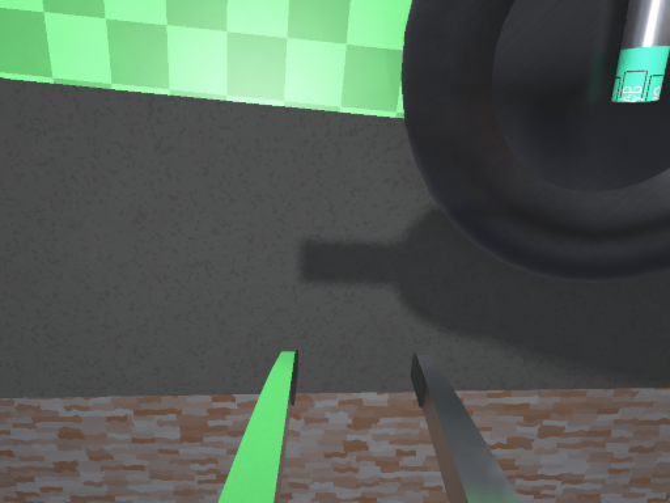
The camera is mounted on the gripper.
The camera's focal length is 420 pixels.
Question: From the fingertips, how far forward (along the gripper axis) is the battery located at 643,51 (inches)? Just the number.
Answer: 3.7

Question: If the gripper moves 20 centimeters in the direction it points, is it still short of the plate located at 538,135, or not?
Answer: no

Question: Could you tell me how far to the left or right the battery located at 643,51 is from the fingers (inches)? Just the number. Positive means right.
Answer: 5.1

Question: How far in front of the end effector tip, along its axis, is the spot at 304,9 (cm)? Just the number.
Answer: 11.5

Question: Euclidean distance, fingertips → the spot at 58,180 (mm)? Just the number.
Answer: 198

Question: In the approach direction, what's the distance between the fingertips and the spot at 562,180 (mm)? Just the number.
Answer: 111

